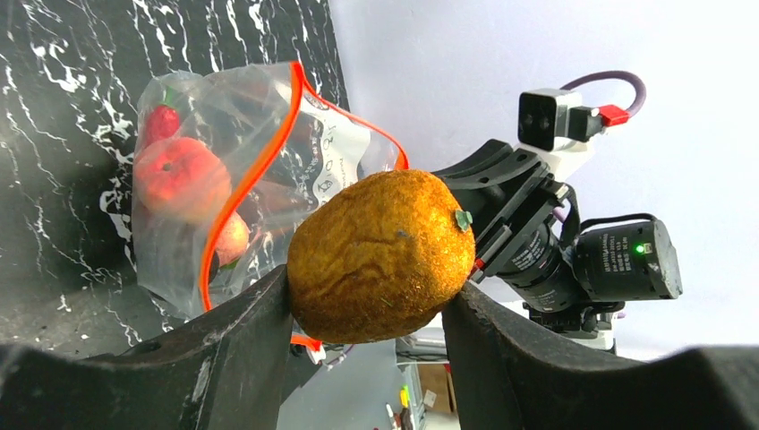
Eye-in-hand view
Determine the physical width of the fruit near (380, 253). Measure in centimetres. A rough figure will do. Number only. 6
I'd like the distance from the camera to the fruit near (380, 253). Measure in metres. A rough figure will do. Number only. 0.11
